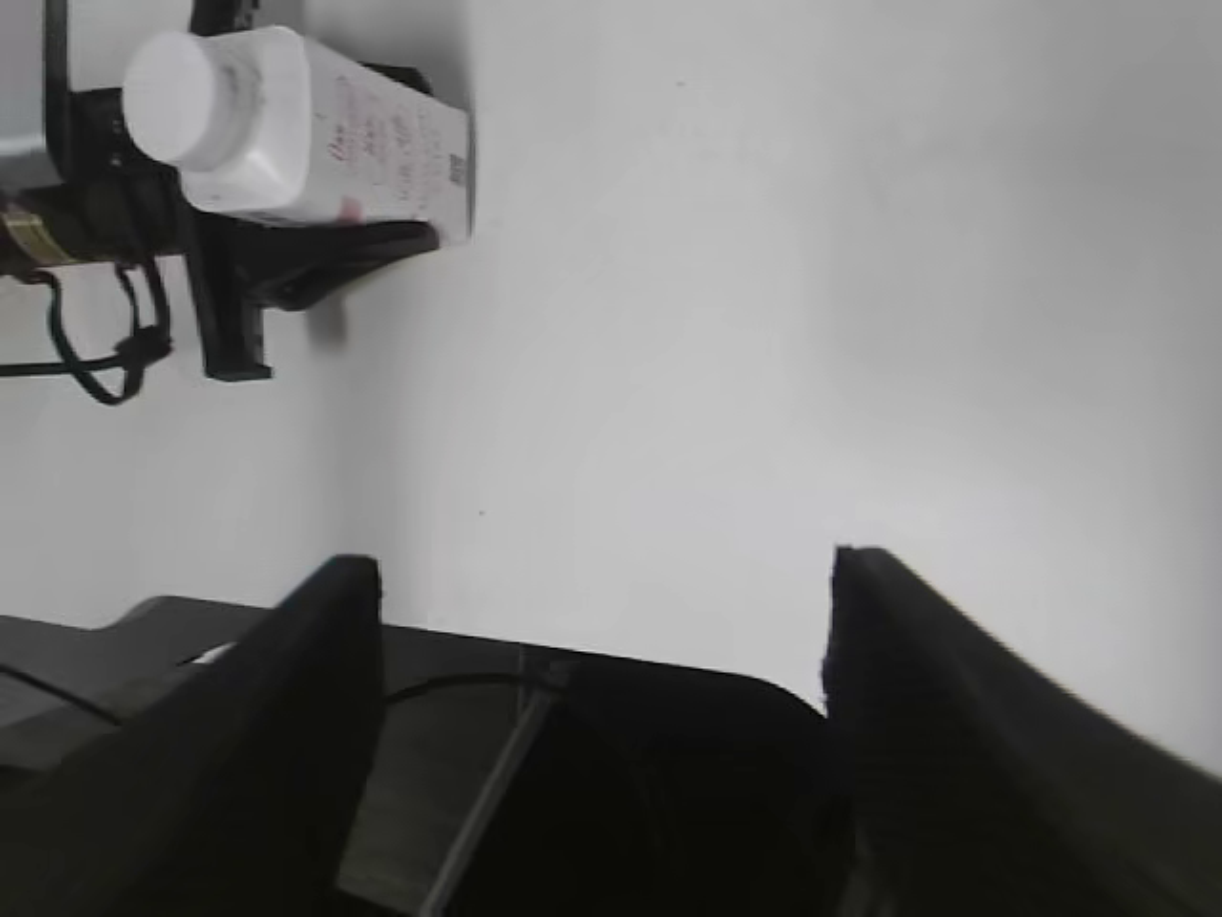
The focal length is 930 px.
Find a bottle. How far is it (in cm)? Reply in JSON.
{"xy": [308, 136], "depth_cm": 30.4}
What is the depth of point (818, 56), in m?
0.331
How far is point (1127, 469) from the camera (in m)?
0.300
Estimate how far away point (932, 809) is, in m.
0.089
